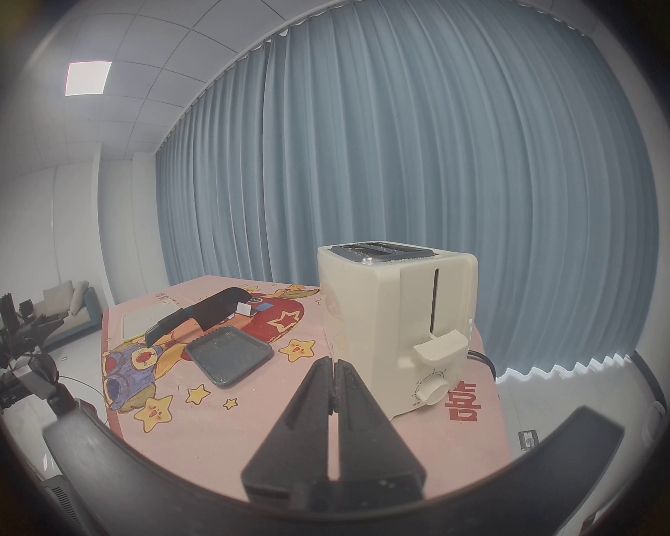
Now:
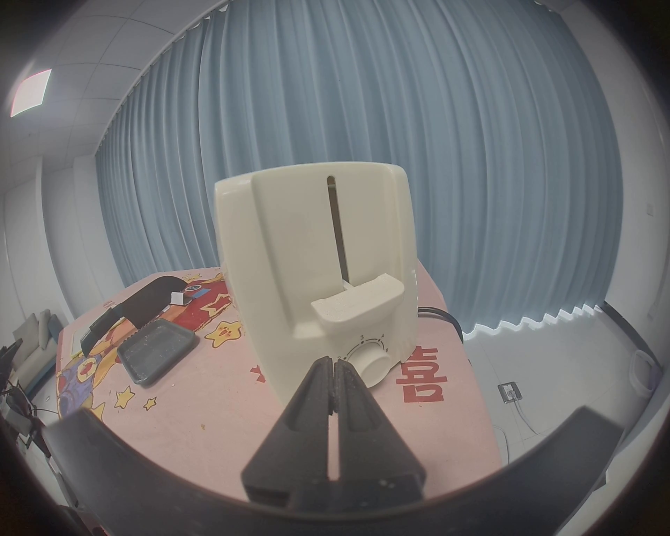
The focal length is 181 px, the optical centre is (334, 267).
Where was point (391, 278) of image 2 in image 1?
[459, 333]
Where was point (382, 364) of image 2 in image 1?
[443, 389]
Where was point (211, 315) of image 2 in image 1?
[281, 331]
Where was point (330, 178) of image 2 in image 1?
[436, 270]
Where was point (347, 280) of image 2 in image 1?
[431, 332]
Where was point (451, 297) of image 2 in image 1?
[487, 337]
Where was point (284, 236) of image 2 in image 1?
[408, 306]
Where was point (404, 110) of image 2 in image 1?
[457, 151]
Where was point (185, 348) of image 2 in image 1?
[262, 358]
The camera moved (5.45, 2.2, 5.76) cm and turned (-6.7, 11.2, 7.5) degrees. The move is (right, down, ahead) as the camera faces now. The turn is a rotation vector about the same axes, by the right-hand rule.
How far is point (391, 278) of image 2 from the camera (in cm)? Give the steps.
Same point in image 1: (459, 333)
Lens distortion: too large to triangulate
Depth ≈ 10.3 cm
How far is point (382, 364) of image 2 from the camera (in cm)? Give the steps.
Same point in image 1: (443, 389)
Lens distortion: too large to triangulate
Depth ≈ 10.5 cm
